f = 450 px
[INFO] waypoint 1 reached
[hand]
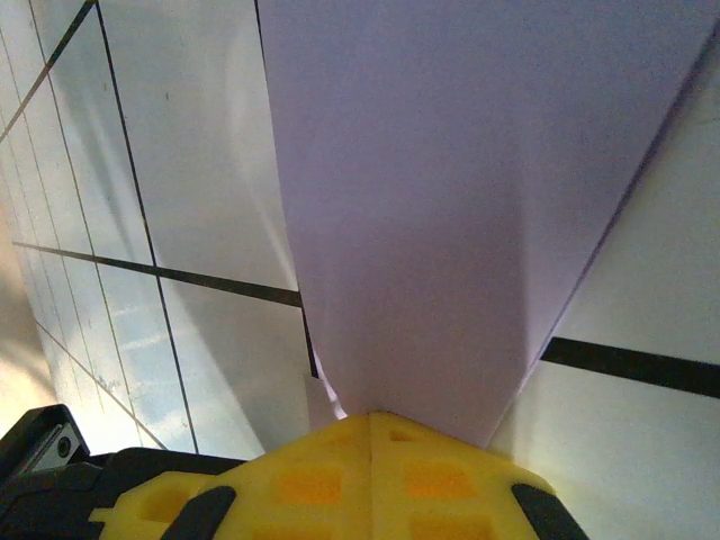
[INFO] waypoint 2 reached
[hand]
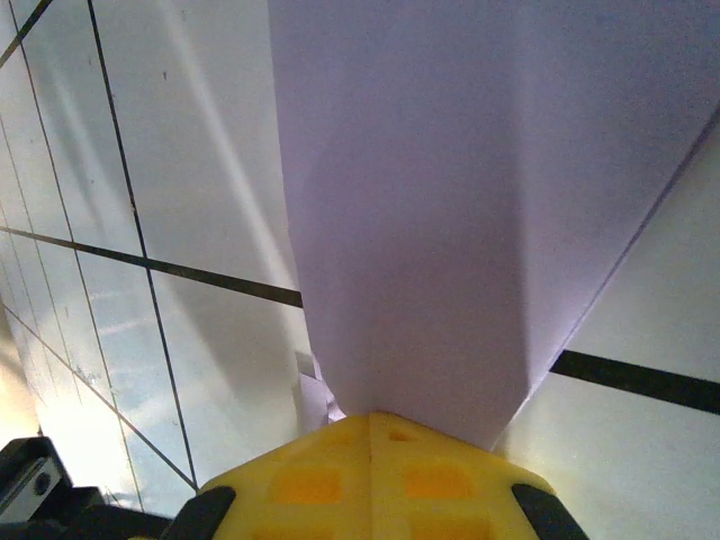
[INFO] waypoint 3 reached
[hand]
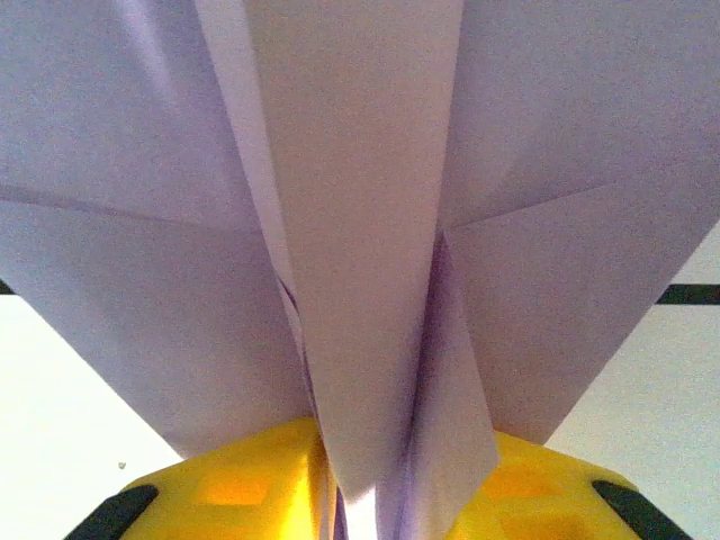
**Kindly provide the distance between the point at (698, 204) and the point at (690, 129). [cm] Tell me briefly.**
Estimated: 1.2 cm.

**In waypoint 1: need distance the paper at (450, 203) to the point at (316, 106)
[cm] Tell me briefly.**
That's roughly 3.4 cm.

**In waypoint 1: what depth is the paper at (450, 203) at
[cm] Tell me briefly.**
Somewhere near 6.6 cm.

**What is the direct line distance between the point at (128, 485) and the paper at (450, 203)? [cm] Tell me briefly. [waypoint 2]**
That's roughly 31.8 cm.

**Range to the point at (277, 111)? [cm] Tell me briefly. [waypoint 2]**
I'd estimate 8.9 cm.

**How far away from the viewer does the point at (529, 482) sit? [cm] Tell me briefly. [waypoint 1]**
It's 6.3 cm away.

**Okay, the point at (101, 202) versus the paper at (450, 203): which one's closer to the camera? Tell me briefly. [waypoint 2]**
The nearer one is the paper at (450, 203).

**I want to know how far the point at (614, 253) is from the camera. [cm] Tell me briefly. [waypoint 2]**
I'd estimate 5.3 cm.

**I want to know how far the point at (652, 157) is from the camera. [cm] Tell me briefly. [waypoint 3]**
Its depth is about 7.3 cm.

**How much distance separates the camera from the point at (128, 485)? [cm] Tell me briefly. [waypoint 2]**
The point at (128, 485) sits about 29.1 cm away.

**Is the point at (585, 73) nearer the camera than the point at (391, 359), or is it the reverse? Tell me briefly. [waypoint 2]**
It looks like the point at (585, 73) is nearer.

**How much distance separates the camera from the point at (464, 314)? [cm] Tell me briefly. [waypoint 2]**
The depth is 6.9 cm.

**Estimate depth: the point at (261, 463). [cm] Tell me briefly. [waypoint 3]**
I'd say 7.1 cm.

